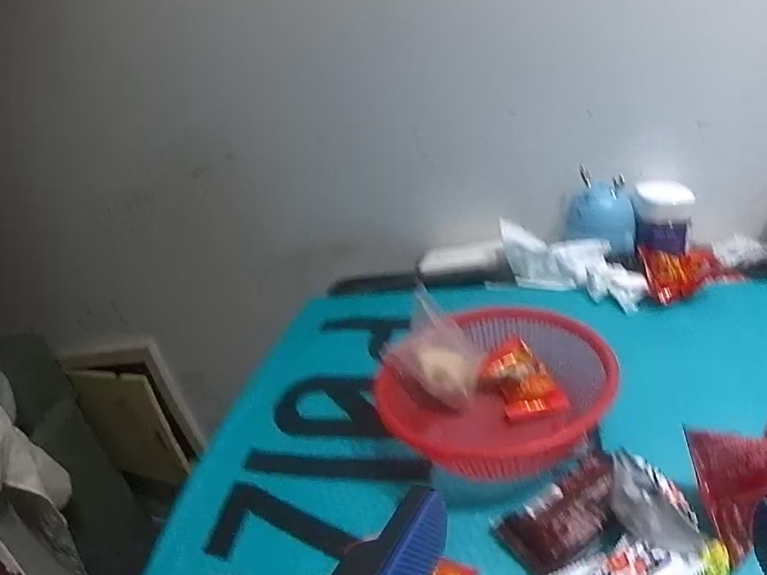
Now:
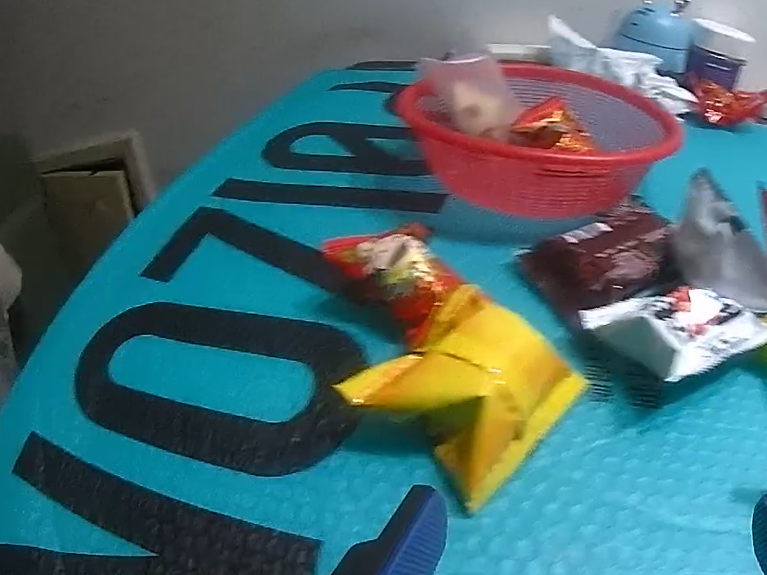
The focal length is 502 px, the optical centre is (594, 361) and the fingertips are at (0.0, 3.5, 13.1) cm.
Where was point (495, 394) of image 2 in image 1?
out of view
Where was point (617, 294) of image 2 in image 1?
[570, 557]
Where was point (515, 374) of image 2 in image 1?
out of view
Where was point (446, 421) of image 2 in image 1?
out of view
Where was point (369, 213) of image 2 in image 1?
[374, 485]
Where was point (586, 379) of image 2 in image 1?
out of view
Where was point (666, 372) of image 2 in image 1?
out of view
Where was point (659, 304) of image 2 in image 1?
[599, 572]
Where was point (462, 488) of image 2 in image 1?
out of view
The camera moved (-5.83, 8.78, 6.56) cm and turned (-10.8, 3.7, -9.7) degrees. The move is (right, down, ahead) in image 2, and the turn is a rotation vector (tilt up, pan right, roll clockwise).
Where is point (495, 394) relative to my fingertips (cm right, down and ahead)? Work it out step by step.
Same point in image 1: out of view, so can't triangulate
Estimated depth ≈ 16.2 cm
Right of the camera = (x − centre x) × depth / focal length = (495 − 594) × 16.2 / 502 = -3.2 cm
Down from the camera = (y − centre y) × depth / focal length = (394 − 361) × 16.2 / 502 = 1.1 cm
Offset = (right, down, depth) − fingertips = (-3.2, 1.1, 16.2) − (0.0, 3.5, 13.1) = (-3.2, -2.4, 3.1) cm
Between the fingers? no
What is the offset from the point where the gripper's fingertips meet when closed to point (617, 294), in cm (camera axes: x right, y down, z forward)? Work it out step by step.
Same point in image 1: (570, 557)
Lens distortion: too large to triangulate
Estimated depth ≈ 23.6 cm
Right of the camera = (x − centre x) × depth / focal length = (617 − 594) × 23.6 / 502 = 1.1 cm
Down from the camera = (y − centre y) × depth / focal length = (294 − 361) × 23.6 / 502 = -3.1 cm
Offset = (right, down, depth) − fingertips = (1.1, -3.1, 23.6) − (0.0, 3.5, 13.1) = (1.1, -6.6, 10.5) cm
Between the fingers? no
